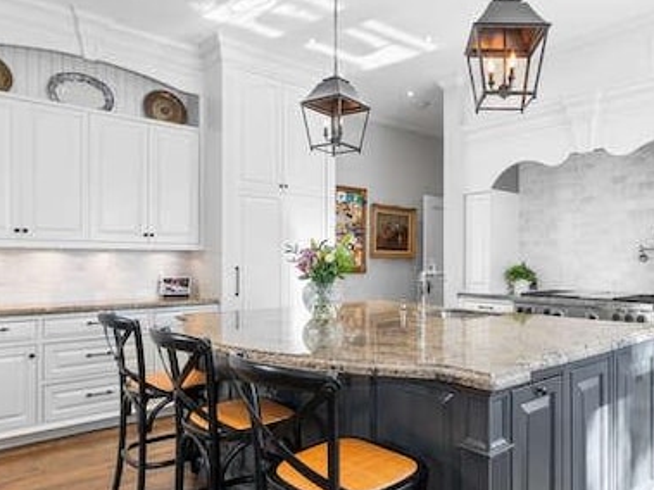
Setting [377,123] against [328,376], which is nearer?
[328,376]

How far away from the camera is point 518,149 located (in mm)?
5152

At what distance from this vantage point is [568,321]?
270 cm

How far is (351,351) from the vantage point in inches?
79.5

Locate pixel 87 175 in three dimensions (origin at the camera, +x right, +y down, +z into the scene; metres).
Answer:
(-1.82, -0.53, 4.73)

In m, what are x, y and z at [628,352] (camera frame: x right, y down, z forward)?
(1.32, 0.47, 2.32)

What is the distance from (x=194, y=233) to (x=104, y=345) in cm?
122

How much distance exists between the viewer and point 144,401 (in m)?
2.84

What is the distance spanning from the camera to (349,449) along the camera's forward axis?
1.94 m

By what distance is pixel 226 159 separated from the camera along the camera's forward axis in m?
5.09

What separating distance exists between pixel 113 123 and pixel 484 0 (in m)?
3.04

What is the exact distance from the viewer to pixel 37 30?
4.57 metres

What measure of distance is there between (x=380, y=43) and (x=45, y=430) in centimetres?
395

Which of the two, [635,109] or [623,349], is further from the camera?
[635,109]

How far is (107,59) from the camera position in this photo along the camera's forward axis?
488cm

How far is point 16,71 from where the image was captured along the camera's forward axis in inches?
186

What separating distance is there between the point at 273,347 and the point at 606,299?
314cm

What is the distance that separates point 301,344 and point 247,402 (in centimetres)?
48

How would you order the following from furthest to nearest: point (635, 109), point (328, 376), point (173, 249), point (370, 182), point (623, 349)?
point (370, 182) → point (173, 249) → point (635, 109) → point (623, 349) → point (328, 376)

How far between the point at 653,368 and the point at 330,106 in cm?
222

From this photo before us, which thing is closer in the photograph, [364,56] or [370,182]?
[364,56]

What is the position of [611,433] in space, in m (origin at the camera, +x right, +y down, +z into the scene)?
(1.17, 0.78, 2.19)

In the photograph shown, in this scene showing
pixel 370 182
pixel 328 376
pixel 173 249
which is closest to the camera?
pixel 328 376
